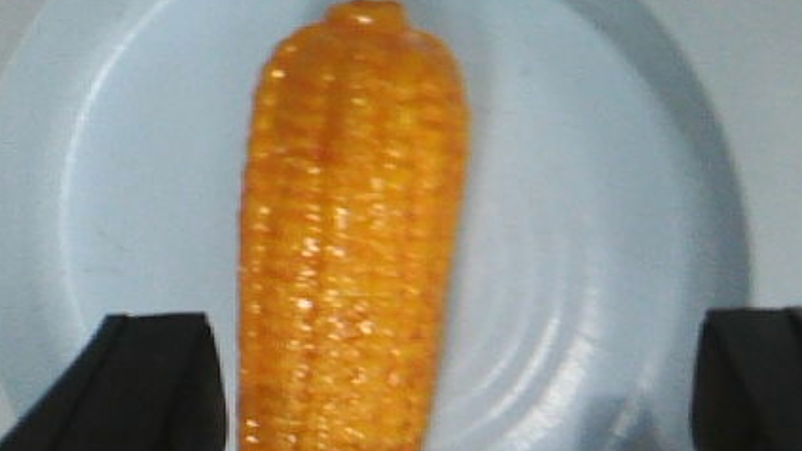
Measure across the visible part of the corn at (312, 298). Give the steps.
Real size ≈ 4.3 cm
Opposite edges: (239, 289), (446, 315)
Size in the image = √((446 - 239)² + (315 - 289)²) = 209 px
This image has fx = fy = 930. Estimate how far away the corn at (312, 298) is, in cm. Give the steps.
Depth = focal length · real size / size in the image = 930 · 4.3 / 209 = 19.1 cm
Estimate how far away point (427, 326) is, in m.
0.194
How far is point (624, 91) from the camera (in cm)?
20.6
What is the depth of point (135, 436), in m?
0.085
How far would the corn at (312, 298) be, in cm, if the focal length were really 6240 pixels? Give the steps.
Depth = focal length · real size / size in the image = 6240 · 4.3 / 209 = 128.4 cm
